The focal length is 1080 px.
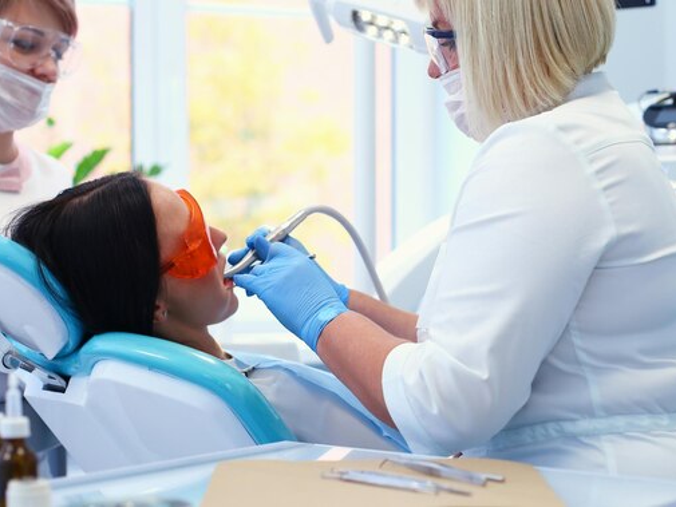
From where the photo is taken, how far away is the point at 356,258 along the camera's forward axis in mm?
4395

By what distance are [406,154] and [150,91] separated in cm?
106

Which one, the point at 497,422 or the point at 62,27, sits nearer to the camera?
the point at 497,422

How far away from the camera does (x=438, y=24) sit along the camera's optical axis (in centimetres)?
152

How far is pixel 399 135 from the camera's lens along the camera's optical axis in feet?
14.5

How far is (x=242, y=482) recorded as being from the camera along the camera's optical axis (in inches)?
42.0

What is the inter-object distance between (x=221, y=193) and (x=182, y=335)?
2.87 metres

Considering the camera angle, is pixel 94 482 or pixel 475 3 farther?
pixel 475 3

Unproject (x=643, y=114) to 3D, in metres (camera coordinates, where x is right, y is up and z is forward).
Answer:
(0.77, 0.35, 2.75)

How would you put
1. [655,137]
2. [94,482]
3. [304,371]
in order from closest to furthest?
[94,482] < [304,371] < [655,137]

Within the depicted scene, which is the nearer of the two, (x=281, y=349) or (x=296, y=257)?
(x=296, y=257)

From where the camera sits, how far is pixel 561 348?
132 cm

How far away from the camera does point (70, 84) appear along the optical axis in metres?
4.24

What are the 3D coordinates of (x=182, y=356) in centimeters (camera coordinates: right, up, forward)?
(-22, -14, 151)

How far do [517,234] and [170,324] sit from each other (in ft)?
2.46

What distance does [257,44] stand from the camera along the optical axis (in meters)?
4.59

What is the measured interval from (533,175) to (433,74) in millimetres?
398

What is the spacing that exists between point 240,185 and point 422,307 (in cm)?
329

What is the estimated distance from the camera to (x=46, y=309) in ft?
5.13

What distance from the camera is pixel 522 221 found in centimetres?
125

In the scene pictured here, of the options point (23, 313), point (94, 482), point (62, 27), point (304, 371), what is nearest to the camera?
point (94, 482)

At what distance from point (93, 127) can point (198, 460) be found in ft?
10.6

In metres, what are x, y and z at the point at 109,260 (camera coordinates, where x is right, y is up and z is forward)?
(-0.35, -0.01, 1.67)
